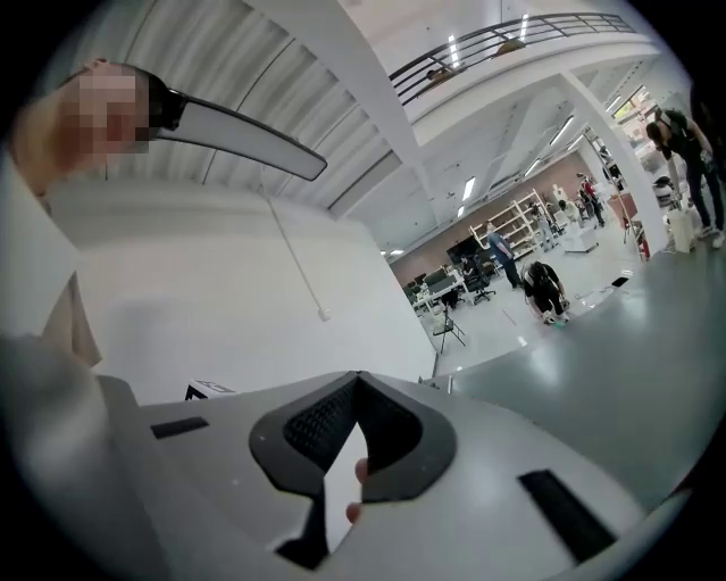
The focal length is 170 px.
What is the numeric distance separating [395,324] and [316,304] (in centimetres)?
122.8

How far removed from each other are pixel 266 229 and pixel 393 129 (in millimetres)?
1384

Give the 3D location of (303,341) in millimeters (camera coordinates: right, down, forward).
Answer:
(-388, 337, 1075)

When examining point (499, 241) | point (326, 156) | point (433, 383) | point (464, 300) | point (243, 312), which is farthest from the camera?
point (464, 300)

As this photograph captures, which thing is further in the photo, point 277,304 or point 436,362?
point 436,362

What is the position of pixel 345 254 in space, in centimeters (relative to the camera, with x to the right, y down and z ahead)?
(-20.6, -44.1, 204.4)

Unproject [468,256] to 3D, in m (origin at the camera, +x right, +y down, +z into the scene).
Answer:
(3.576, -1.147, 5.227)

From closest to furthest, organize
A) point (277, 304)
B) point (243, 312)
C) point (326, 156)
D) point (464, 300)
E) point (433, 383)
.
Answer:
1. point (243, 312)
2. point (277, 304)
3. point (326, 156)
4. point (433, 383)
5. point (464, 300)

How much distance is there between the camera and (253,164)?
1034 mm

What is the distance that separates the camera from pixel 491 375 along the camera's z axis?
1380mm

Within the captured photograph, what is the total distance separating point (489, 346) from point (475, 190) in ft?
14.93

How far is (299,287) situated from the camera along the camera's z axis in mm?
1259

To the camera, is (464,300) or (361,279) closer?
(361,279)

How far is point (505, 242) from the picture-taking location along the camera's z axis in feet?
10.47

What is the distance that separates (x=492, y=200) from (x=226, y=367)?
717.6cm

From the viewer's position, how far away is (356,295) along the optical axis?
181.0cm

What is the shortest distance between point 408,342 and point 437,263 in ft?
13.20

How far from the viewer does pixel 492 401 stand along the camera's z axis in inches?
43.06

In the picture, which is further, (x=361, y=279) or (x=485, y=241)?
(x=485, y=241)

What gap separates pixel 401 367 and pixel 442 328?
1.60m

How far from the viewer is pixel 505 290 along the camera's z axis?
3765mm

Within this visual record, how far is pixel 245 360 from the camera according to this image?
745 mm

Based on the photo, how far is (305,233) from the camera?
160.0cm
